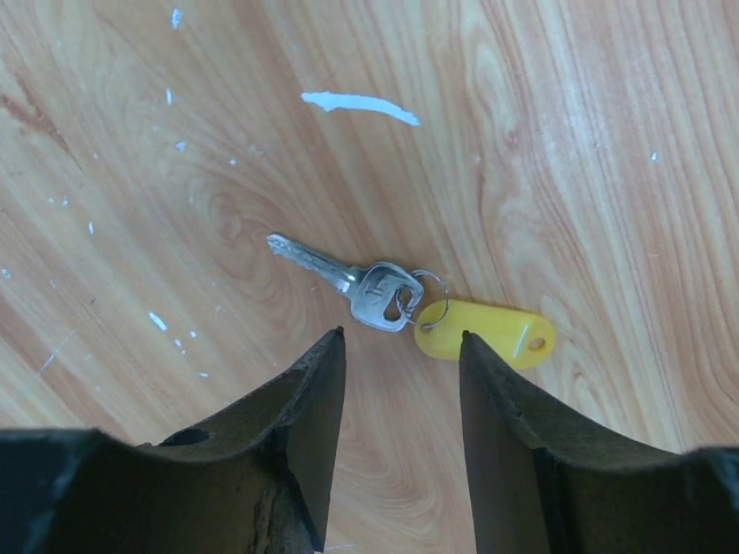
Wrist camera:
1. Is the separation between the spot at pixel (707, 135) and the camera under 30 cm? Write 1 for yes and 0 for no.
1
2. Is a yellow-tagged key visible? Write 1 for yes and 0 for no.
1
3. Next, the distance between the spot at pixel (333, 403) and the spot at pixel (614, 105). Use cm. Round it. Digits only.
11
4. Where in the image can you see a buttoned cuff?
not in the image
